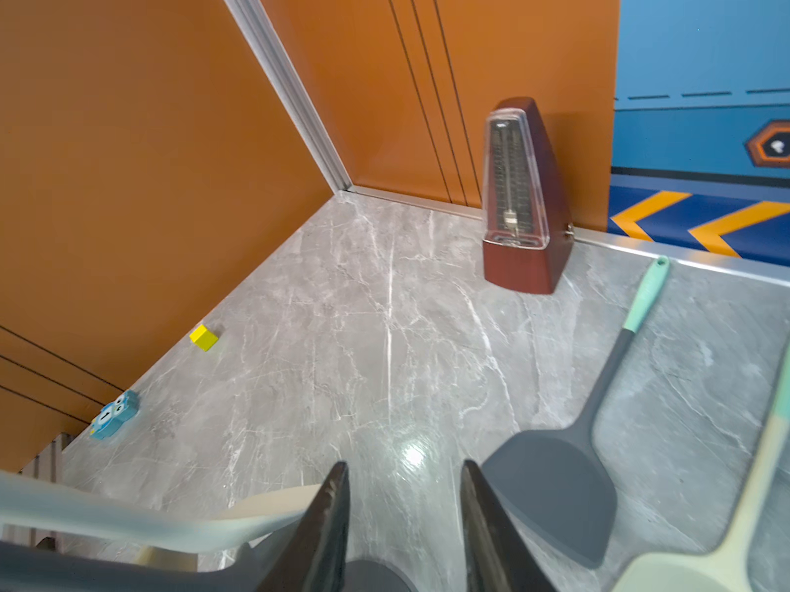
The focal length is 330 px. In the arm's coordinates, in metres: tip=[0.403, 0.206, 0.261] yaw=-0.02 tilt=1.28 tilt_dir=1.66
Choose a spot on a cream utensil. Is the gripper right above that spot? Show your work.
Cream utensil: pixel (710, 558)
Where the gripper would land: (517, 590)
Error right in the picture: about 0.133 m
Error up in the picture: about 0.011 m
Picture right, in the arm's axes = (cos(yaw), sin(yaw)) = (cos(-0.02), sin(-0.02)) = (1.000, -0.020)
Picture up, in the arm's axes = (-sin(yaw), cos(yaw)) = (0.020, 1.000)
Move = error right * picture right + error up * picture up = 0.133 * (1.000, -0.020) + 0.011 * (0.020, 1.000) = (0.133, 0.008) m
Goal = tip + move = (0.403, 0.206) + (0.133, 0.008) = (0.536, 0.214) m
Distance to move = sqrt(0.133^2 + 0.008^2) = 0.133 m
Lined up (within 0.02 m)? 0.133 >= 0.02, so no
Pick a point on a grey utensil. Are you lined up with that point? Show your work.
Grey utensil: pixel (552, 492)
Where the gripper would land: (517, 590)
Error right in the picture: about 0.043 m
Error up in the picture: about 0.052 m
Picture right, in the arm's axes = (cos(yaw), sin(yaw)) = (cos(-0.02), sin(-0.02)) = (1.000, -0.020)
Picture up, in the arm's axes = (-sin(yaw), cos(yaw)) = (0.020, 1.000)
Move = error right * picture right + error up * picture up = 0.043 * (1.000, -0.020) + 0.052 * (0.020, 1.000) = (0.044, 0.051) m
Goal = tip + move = (0.403, 0.206) + (0.044, 0.051) = (0.447, 0.257) m
Distance to move = sqrt(0.044^2 + 0.051^2) = 0.067 m
Lined up (within 0.02 m)? 0.067 >= 0.02, so no
